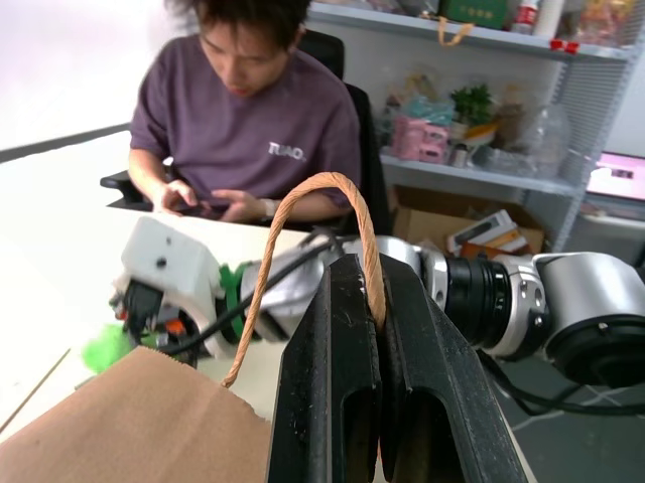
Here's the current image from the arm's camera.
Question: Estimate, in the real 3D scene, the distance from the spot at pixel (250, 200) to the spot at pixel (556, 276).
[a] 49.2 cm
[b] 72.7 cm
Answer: [b] 72.7 cm

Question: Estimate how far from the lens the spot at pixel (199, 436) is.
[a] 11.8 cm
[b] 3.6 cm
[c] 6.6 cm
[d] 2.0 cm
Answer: [a] 11.8 cm

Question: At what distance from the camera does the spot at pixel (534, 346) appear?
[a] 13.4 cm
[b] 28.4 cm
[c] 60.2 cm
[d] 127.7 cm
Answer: [b] 28.4 cm

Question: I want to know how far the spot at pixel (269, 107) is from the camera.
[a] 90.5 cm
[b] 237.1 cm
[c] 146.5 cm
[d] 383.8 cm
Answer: [a] 90.5 cm

